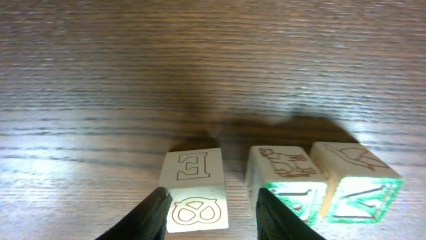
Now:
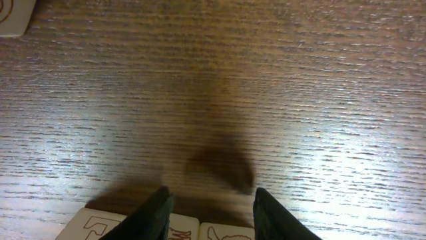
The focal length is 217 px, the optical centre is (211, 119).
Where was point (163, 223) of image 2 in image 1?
on the gripper
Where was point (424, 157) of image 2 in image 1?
[400, 68]
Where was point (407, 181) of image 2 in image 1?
[386, 93]
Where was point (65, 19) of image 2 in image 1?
out of view
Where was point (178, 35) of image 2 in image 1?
out of view
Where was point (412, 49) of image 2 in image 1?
out of view
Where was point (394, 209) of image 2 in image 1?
[375, 121]
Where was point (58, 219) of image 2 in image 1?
[69, 158]
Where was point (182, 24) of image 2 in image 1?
out of view
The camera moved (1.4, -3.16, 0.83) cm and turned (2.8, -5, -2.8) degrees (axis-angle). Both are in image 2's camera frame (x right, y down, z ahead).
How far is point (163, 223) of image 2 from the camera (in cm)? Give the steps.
Same point in image 1: it moves with the camera, so can't triangulate
Estimated depth ≈ 8.4 cm
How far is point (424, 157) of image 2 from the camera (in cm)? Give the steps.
Same point in image 1: (400, 68)
Lens distortion: small
With the camera's turn undone = (400, 68) rotated by (-2.8, 5, 2.8) degrees = (436, 86)
Shift in y = 86 - 157 = -71 px
Pixels from centre = 86 - 119 = -33 px
Depth = (focal length * move down - pixels from centre * move ahead) / shift = (217 * (-3.16) - (-33) * 0.83) / (-71) = (-685.72 - (-27.39)) / (-71) = -658.33 / (-71) = 9.3 cm
